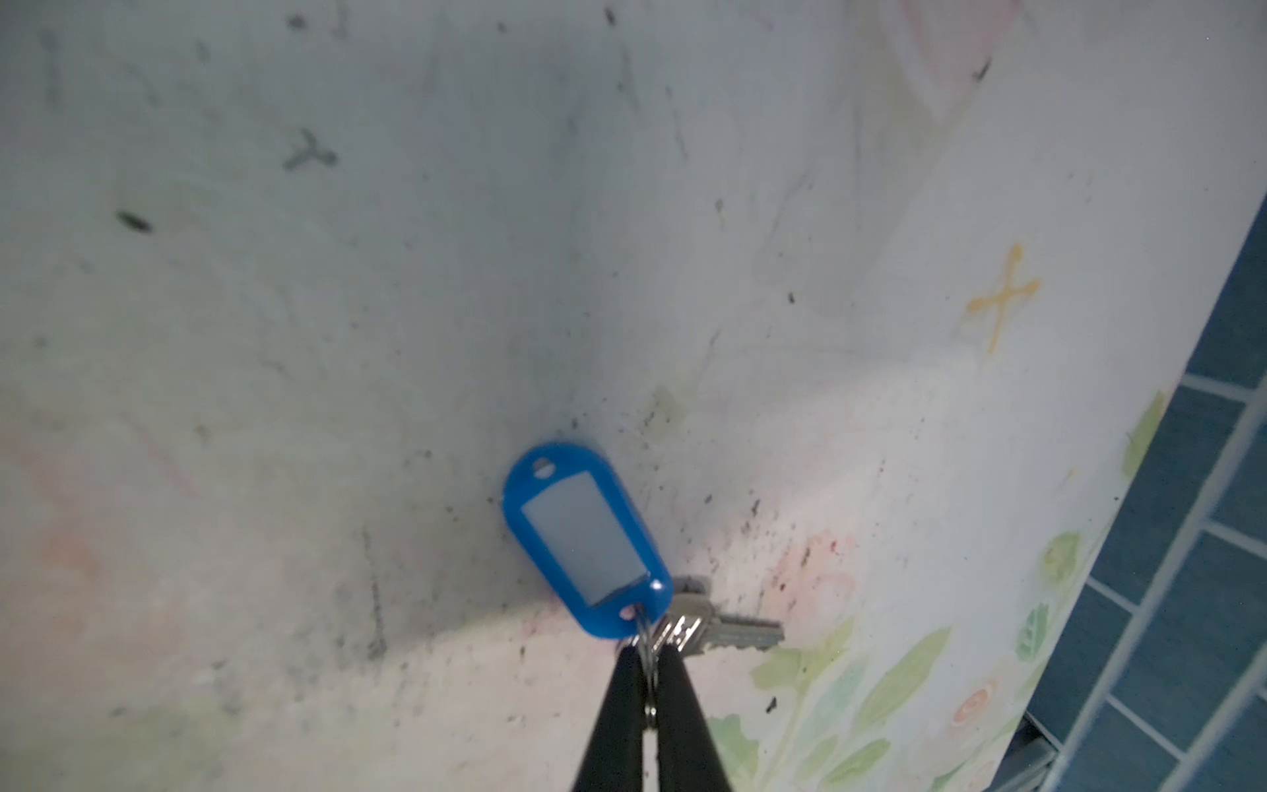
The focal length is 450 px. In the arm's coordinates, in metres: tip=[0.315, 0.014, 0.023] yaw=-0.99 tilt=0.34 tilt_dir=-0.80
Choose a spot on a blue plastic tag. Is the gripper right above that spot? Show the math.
Blue plastic tag: pixel (586, 542)
Spot straight below the gripper: (629, 641)
Gap right in the picture: about -0.008 m
Gap up in the picture: about 0.027 m
Picture right, in the arm's axes = (cos(yaw), sin(yaw)) = (cos(-0.99), sin(-0.99)) = (0.549, -0.836)
Picture up, in the arm's axes = (-sin(yaw), cos(yaw)) = (0.836, 0.549)
Move = gap right * picture right + gap up * picture up = -0.008 * (0.549, -0.836) + 0.027 * (0.836, 0.549) = (0.018, 0.022) m
New position = tip + move = (0.315, 0.014) + (0.018, 0.022) = (0.333, 0.036) m
Distance to move = sqrt(0.018^2 + 0.022^2) = 0.028 m
Lined up (within 0.02 m)? 0.028 >= 0.02, so no
